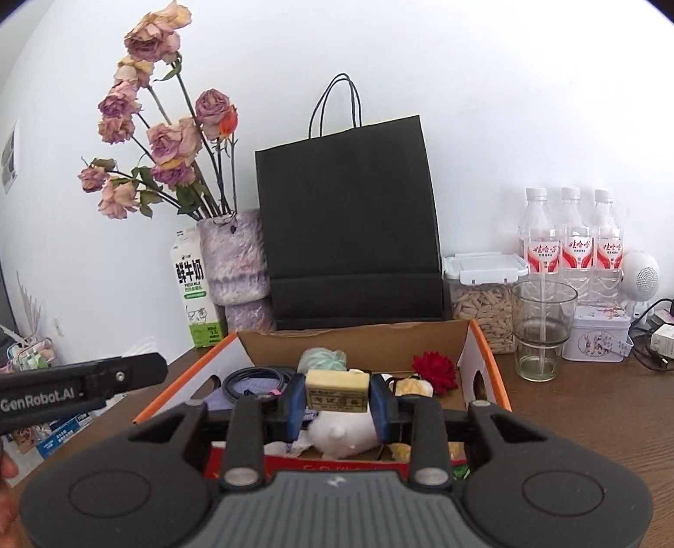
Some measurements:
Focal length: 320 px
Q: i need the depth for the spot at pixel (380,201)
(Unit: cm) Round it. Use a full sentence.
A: The spot at pixel (380,201) has a depth from the camera of 41 cm.
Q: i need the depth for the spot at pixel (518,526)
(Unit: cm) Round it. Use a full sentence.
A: The spot at pixel (518,526) has a depth from the camera of 3 cm.
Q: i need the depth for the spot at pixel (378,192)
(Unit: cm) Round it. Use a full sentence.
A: The spot at pixel (378,192) has a depth from the camera of 40 cm.
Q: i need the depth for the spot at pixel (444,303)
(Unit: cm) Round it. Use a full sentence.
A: The spot at pixel (444,303) has a depth from the camera of 42 cm.
